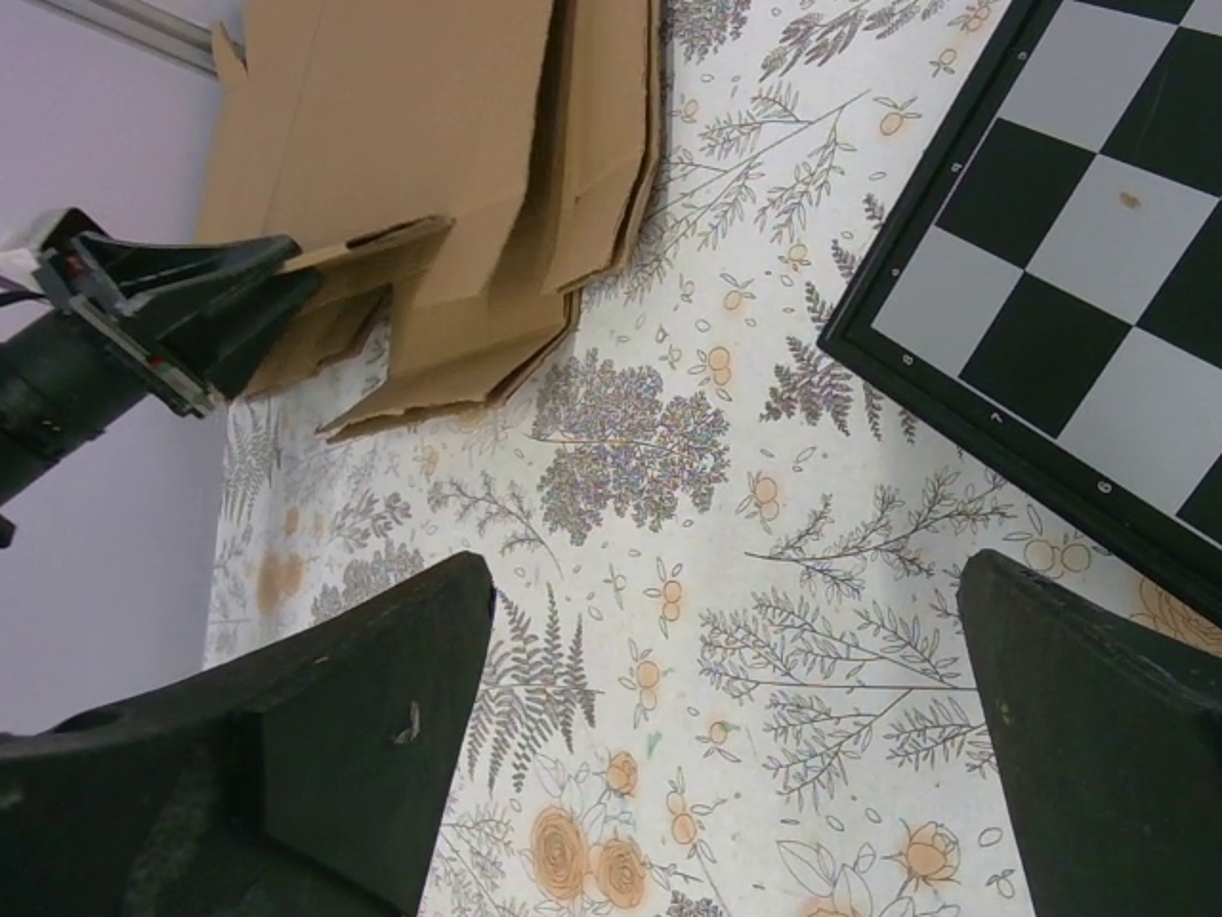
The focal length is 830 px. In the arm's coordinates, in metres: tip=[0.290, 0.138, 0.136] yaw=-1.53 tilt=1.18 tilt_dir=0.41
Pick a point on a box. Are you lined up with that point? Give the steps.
Box: pixel (461, 113)
Spot straight below the gripper: (1017, 585)
Error right in the picture ≈ -0.279 m
Error up in the picture ≈ 0.259 m
Picture right, in the arm's axes = (cos(yaw), sin(yaw)) = (cos(-1.53), sin(-1.53)) = (0.041, -0.999)
Picture up, in the arm's axes = (-sin(yaw), cos(yaw)) = (0.999, 0.041)
Move = error right × picture right + error up × picture up = -0.279 × (0.041, -0.999) + 0.259 × (0.999, 0.041) = (0.247, 0.289) m
New position = tip + move = (0.290, 0.138) + (0.247, 0.289) = (0.537, 0.427) m
Distance to move = √(0.247² + 0.289²) = 0.380 m
Lined up (within 0.02 m)? 0.380 ≥ 0.02, so no
